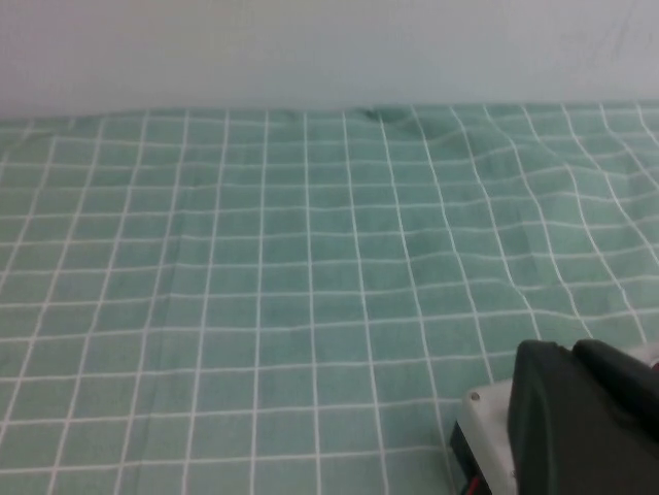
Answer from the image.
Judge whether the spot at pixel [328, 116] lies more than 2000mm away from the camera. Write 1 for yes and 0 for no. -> 0
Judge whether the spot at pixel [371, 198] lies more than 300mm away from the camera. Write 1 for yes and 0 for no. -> 1
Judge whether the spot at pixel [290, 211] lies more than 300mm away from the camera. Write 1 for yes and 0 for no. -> 1
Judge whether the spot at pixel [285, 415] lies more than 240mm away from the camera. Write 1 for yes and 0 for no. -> 1
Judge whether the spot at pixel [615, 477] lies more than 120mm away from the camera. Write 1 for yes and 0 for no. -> 0
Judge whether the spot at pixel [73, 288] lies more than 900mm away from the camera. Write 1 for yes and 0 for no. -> 0
